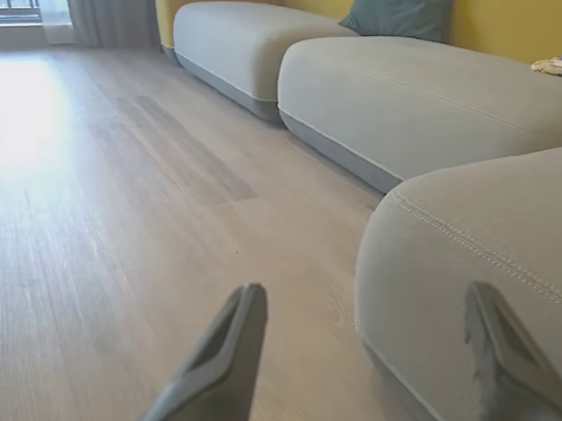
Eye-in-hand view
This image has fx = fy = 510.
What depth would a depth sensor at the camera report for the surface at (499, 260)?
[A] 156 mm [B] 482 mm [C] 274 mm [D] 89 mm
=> [B]
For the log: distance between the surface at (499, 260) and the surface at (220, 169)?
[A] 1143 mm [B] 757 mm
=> [A]
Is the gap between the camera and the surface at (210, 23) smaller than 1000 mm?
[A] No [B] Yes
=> [A]
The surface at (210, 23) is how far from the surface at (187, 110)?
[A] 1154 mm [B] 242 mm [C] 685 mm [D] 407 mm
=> [D]
